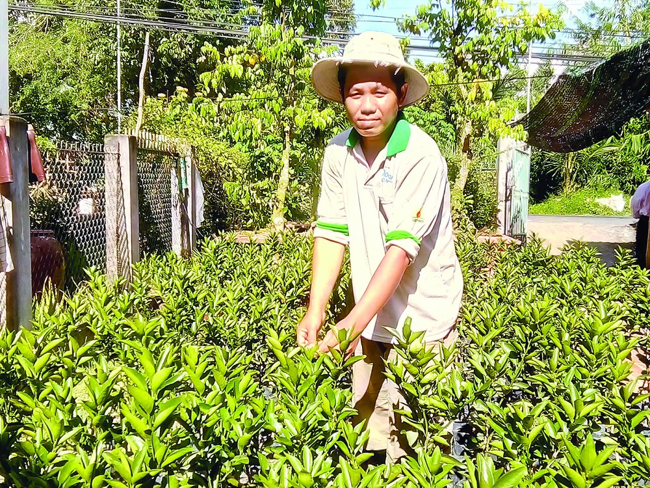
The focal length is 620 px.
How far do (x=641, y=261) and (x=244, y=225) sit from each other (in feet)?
21.4

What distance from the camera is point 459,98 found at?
10352 millimetres

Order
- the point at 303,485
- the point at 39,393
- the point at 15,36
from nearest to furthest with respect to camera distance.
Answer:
the point at 303,485 → the point at 39,393 → the point at 15,36

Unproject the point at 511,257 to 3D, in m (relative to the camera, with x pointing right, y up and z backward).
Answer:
(1.39, -0.10, -4.64)

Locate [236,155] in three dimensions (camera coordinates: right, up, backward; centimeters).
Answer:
(-162, 162, -1132)

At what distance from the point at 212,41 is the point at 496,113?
12.4 m

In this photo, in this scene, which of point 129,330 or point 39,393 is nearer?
point 39,393

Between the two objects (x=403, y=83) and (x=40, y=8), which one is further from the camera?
(x=40, y=8)

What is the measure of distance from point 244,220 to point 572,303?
8.64 meters

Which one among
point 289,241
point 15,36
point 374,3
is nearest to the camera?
point 289,241

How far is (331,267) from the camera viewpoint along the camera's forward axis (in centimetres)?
250

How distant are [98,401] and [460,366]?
4.12 feet

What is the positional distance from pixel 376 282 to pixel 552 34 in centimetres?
887

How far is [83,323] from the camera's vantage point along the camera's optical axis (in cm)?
262

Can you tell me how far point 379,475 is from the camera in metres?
1.41

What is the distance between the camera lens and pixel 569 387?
1.84m

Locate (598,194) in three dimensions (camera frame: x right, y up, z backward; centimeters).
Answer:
(1198, 218, -2720)

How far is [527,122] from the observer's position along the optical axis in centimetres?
1094

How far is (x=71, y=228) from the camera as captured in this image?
6.35 meters

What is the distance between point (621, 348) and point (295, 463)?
1.44 meters

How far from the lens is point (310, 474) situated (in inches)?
55.4

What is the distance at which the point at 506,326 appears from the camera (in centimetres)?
275

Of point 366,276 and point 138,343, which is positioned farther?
point 366,276
